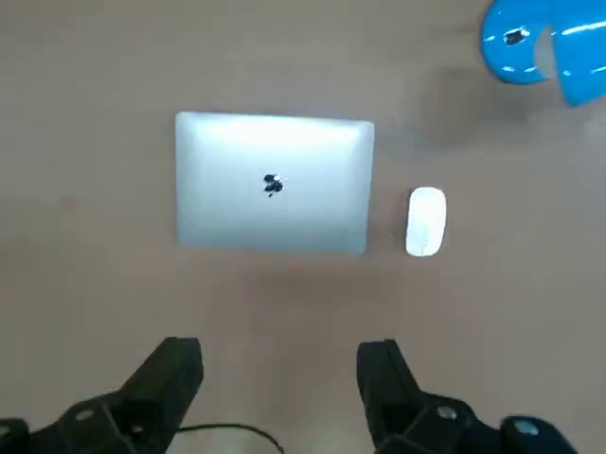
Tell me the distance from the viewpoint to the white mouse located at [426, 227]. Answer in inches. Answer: 23.0
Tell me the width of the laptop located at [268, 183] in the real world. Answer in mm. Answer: 210
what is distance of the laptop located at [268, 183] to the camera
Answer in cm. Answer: 57.7
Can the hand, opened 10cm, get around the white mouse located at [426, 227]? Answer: yes
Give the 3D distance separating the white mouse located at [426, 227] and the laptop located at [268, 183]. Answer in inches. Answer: 10.3
